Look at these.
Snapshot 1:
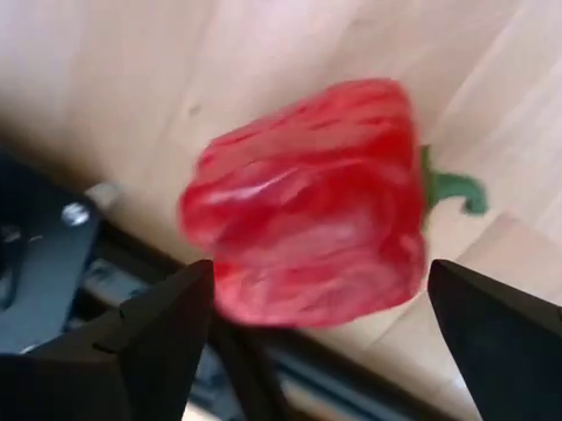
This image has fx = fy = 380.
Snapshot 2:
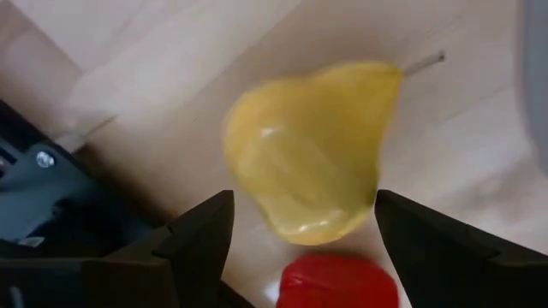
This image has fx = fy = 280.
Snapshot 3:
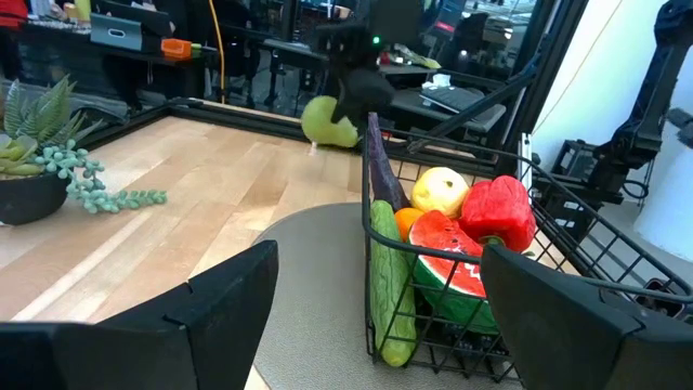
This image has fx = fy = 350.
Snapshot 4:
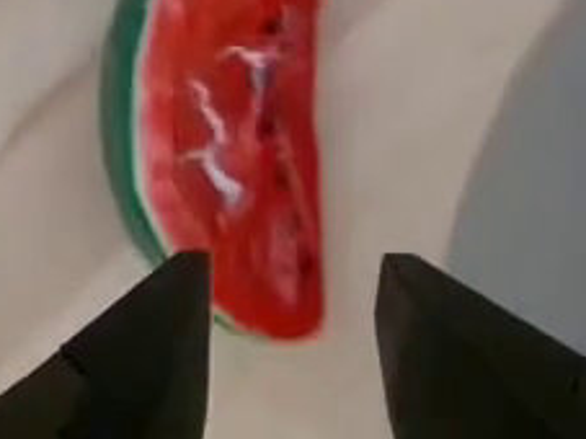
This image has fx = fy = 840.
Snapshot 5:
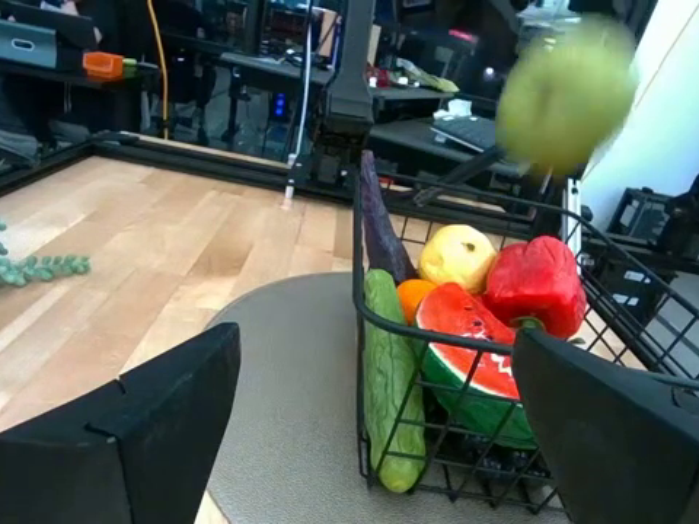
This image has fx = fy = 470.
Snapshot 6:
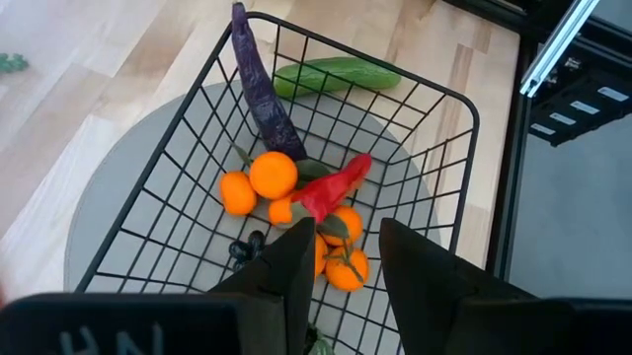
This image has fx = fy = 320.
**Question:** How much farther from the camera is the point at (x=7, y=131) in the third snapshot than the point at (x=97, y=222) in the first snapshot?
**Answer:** 15.6cm

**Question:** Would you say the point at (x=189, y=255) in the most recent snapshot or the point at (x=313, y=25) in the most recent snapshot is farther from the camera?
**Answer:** the point at (x=313, y=25) in the most recent snapshot

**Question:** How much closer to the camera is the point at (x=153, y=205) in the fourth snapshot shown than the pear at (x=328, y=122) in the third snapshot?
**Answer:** 33.1cm

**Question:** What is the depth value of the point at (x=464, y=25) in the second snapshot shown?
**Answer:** 12.9cm

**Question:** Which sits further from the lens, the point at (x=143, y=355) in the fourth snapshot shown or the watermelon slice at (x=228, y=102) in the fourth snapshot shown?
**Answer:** the watermelon slice at (x=228, y=102) in the fourth snapshot shown

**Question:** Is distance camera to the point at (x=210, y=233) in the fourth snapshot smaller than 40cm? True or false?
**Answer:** true

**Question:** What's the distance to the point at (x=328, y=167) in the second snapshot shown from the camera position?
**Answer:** 10.5cm

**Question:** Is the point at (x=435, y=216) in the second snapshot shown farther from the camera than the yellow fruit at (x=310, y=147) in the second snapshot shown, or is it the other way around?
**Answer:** the yellow fruit at (x=310, y=147) in the second snapshot shown

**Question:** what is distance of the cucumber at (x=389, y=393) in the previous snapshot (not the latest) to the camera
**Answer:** 29.8cm

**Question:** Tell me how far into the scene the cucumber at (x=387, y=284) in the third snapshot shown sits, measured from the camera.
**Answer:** 30.5cm

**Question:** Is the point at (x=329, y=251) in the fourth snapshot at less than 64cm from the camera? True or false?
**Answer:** true

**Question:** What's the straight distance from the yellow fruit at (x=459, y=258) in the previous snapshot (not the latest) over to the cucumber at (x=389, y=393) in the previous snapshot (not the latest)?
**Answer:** 17.2cm

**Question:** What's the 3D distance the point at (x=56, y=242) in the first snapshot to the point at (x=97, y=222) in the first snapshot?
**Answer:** 2.6cm

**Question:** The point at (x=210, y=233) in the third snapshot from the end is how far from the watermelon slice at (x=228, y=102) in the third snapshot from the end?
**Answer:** 3.8cm

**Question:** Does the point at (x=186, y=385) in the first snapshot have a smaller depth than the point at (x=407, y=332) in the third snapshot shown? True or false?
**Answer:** true

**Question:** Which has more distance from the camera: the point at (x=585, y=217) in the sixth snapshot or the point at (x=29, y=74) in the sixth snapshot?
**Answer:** the point at (x=585, y=217) in the sixth snapshot

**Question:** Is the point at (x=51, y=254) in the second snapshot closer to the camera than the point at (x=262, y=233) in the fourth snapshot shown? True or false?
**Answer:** true

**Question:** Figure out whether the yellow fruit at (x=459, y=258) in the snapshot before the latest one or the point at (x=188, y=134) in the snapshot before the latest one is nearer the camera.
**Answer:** the yellow fruit at (x=459, y=258) in the snapshot before the latest one

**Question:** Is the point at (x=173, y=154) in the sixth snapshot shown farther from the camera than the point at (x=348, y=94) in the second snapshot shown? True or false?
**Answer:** true

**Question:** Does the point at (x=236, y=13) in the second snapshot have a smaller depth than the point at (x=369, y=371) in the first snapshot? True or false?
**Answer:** true

